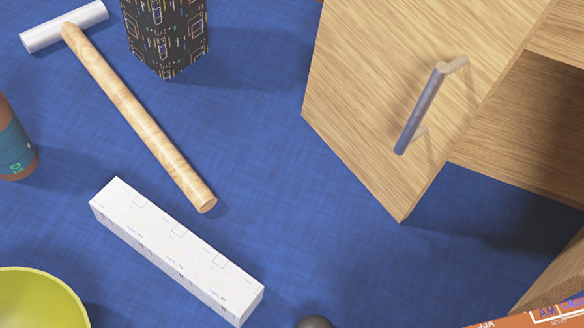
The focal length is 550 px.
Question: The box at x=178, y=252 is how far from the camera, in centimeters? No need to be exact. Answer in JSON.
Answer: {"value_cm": 54}

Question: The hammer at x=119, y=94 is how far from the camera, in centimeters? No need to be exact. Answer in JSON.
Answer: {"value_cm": 65}

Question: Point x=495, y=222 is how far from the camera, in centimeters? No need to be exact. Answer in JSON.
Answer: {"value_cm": 64}

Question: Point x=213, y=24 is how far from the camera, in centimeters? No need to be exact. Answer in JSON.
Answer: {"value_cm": 75}

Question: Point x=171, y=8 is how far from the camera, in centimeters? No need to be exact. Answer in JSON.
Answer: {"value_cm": 61}

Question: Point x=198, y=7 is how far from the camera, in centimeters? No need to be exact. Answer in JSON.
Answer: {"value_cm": 65}

